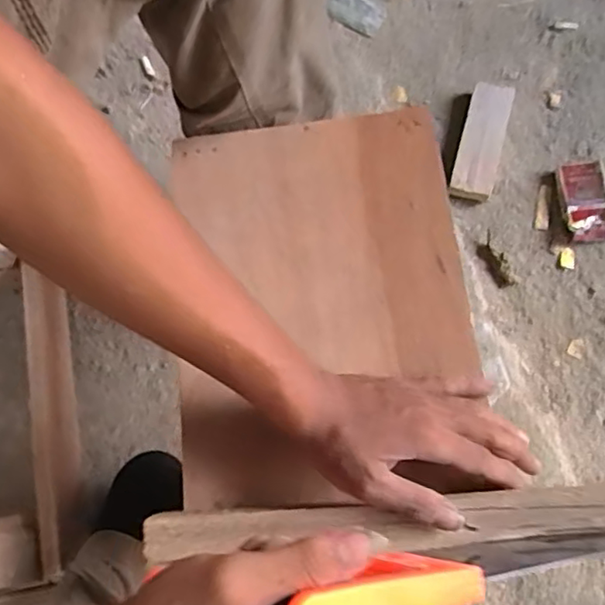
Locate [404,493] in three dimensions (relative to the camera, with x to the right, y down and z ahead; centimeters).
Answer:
(6.2, 11.5, 37.1)

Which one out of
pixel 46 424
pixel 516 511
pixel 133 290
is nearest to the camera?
pixel 133 290

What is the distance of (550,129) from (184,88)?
1.656ft

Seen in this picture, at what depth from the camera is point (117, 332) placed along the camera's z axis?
27.56 inches

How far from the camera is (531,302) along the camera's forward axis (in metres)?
0.714

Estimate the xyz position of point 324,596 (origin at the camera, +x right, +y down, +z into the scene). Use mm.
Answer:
(9, 117, 245)

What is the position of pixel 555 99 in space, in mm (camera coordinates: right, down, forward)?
(326, -261, 804)

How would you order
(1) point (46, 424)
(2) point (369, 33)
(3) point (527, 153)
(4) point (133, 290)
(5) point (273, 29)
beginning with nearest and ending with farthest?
1. (4) point (133, 290)
2. (5) point (273, 29)
3. (1) point (46, 424)
4. (3) point (527, 153)
5. (2) point (369, 33)

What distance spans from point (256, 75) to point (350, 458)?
0.294 metres

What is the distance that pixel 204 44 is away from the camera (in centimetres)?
44.8

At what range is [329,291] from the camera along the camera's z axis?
1.541 feet

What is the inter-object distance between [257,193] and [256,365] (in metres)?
0.198

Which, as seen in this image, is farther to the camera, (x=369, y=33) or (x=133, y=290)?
(x=369, y=33)

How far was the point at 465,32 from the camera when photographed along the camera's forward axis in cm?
85.5

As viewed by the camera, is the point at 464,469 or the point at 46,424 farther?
the point at 46,424

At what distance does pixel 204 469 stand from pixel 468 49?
2.220 ft

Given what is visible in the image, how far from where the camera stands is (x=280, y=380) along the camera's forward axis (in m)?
0.363

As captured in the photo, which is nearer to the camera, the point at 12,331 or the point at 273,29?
the point at 273,29

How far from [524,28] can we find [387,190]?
1.623ft

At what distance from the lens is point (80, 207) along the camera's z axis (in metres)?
0.281

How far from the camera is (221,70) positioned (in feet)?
1.520

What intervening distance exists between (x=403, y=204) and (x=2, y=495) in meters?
0.510

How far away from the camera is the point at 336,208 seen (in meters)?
0.495
